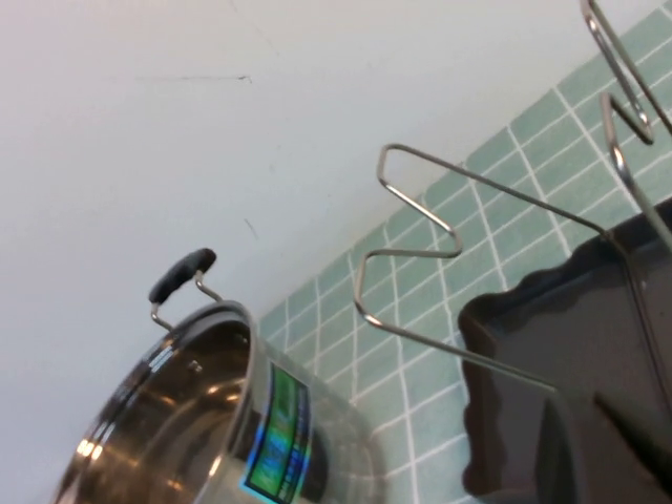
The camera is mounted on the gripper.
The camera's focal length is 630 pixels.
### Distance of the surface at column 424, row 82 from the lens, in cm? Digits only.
57.3

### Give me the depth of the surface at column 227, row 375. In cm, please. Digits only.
51.5

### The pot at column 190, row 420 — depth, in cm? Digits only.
52.9

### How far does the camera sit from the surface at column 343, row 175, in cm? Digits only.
63.1

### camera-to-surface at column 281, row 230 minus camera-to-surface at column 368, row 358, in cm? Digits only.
14.1

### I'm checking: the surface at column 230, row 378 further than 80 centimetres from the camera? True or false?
false

